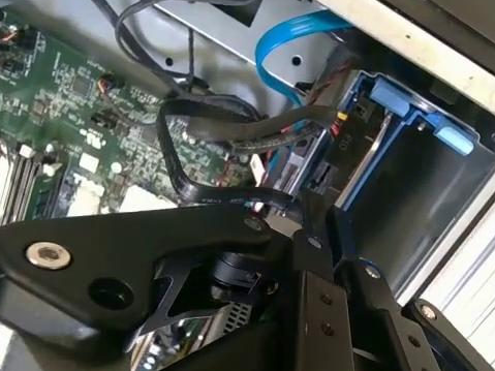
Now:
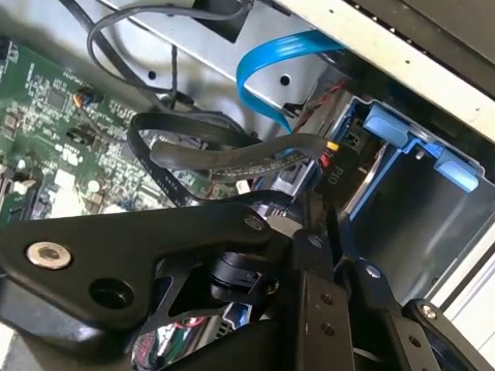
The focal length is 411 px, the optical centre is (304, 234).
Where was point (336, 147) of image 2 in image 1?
[345, 117]
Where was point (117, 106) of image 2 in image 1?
[137, 92]
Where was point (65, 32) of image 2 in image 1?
[89, 22]
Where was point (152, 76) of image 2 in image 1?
[169, 63]
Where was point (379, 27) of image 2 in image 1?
[382, 6]
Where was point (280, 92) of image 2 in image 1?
[292, 72]
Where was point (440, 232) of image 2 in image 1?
[441, 197]
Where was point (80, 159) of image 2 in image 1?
[103, 143]
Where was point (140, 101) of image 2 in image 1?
[158, 86]
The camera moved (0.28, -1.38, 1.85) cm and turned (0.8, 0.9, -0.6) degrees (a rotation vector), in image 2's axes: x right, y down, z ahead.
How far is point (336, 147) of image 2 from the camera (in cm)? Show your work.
Match in image 1: (345, 117)
Lens distortion: small
Without the rotation = (345, 117) rotated by (-0.8, -0.9, 0.6) degrees = (340, 124)
Shift in y = 124 − 147 = -23 px
Pixels from centre = 124 − 234 = -110 px
Depth = (focal length × move down − pixels from centre × move ahead) / shift = (411 × (-1.38) − (-110) × 1.85) / (-23) = (-567.18 − (-203.5)) / (-23) = -363.68 / (-23) = 15.8 cm
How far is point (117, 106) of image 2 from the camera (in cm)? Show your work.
Match in image 1: (137, 92)
Lens distortion: small
Without the rotation = (137, 92) rotated by (-0.8, -0.9, 0.6) degrees = (132, 96)
Shift in x = 132 − 117 = 15 px
Pixels from centre = 132 − 304 = -172 px
Depth = (focal length × move right − pixels from centre × move ahead) / shift = (411 × 0.28 − (-172) × 1.85) / 15 = (115.08 − (-318.2)) / 15 = 433.28 / 15 = 28.9 cm
